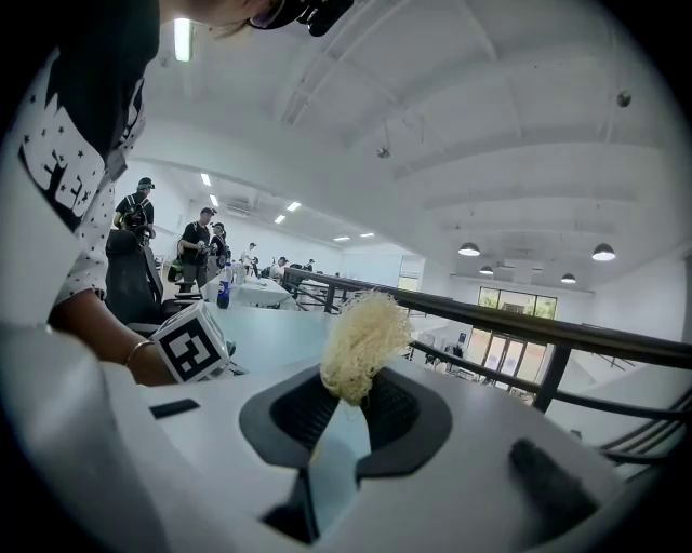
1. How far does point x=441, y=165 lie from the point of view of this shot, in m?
2.805 m.
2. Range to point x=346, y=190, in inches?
123.7 in.
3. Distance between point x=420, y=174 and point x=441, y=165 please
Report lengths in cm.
57.8 cm.
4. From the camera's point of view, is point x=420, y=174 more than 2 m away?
Yes.
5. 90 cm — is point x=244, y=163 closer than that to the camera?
No.
